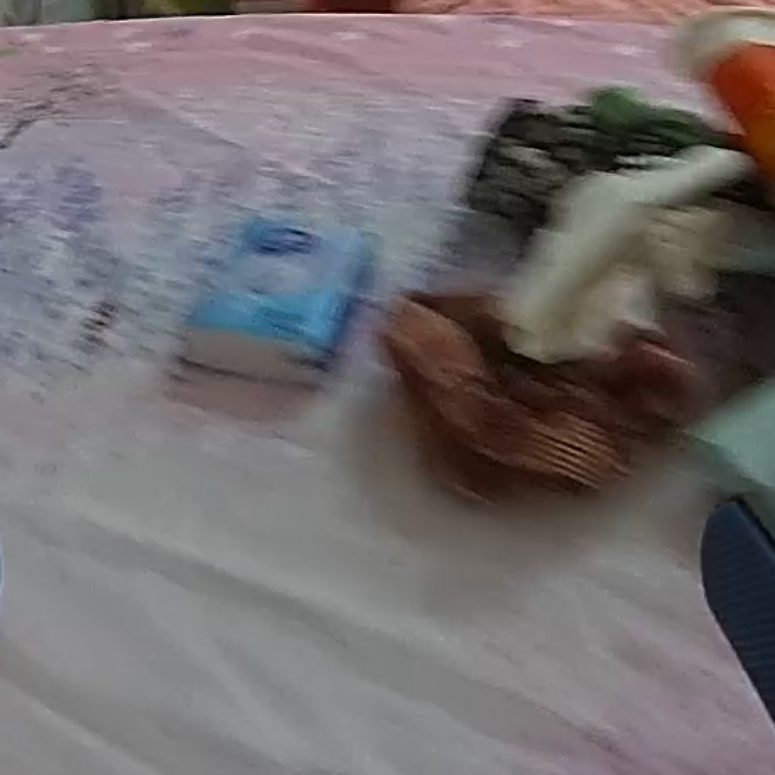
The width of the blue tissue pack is 5.4 cm.
